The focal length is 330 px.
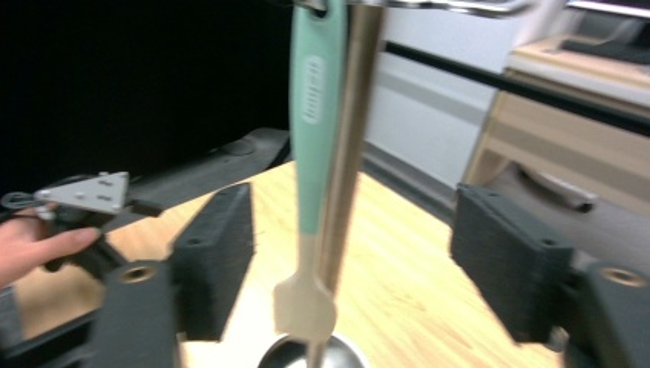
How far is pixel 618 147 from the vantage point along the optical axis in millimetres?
1135

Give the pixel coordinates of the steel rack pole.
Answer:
[348, 146]

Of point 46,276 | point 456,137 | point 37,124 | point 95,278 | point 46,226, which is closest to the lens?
point 46,226

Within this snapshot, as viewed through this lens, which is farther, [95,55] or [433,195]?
[433,195]

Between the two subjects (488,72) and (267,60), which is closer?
(488,72)

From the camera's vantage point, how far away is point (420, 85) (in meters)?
1.562

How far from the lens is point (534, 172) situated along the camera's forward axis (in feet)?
5.780

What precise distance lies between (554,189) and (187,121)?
1841mm

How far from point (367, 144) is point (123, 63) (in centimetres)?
123.1

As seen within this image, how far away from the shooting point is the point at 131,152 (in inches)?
56.11

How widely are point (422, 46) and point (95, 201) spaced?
146.5cm

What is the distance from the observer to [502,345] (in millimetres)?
429

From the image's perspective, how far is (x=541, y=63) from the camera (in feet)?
3.895

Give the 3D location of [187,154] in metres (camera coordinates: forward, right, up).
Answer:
(1.622, -0.666, 0.144)

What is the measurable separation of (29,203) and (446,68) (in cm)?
116.2

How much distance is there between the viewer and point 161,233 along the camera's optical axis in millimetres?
542

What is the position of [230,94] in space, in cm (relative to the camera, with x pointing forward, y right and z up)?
(161.5, -45.4, 43.4)

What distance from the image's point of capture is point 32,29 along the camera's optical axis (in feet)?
3.313

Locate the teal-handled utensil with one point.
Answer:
[313,138]
